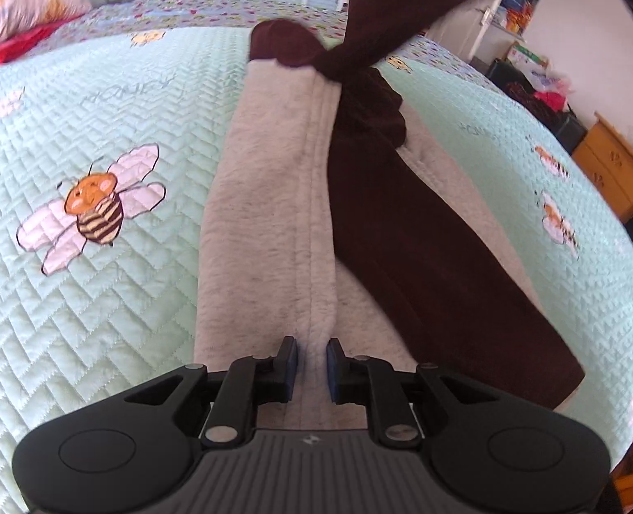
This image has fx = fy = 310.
> In this photo, does the bed at [111, 304] lie less than 10 centimetres from the point the shot was taken from? Return JSON.
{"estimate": false}
> nearer the camera? the spot at [482, 108] or the bee motif at [95, 212]
Return JSON.
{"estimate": "bee motif at [95, 212]"}
> Is it the case that the spot at [175, 87] is closer to the camera than the spot at [475, 298]? Return JSON.
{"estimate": false}
> Depth to the spot at [127, 236], please. (in centimeters) Return JSON.
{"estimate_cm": 19.0}
> What is the distance between the camera and the spot at [205, 126]? (in centimeters) Return JSON.
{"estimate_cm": 27.8}
> Verify: the spot at [75, 244] has smaller depth from the camera than the quilt at [90, 95]. Return JSON.
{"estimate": true}
